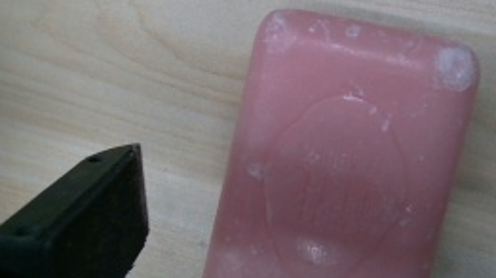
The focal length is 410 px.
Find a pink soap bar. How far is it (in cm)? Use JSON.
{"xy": [360, 94], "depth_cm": 9.0}
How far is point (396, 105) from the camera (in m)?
0.088
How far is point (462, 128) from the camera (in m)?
0.089
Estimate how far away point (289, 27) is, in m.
0.093
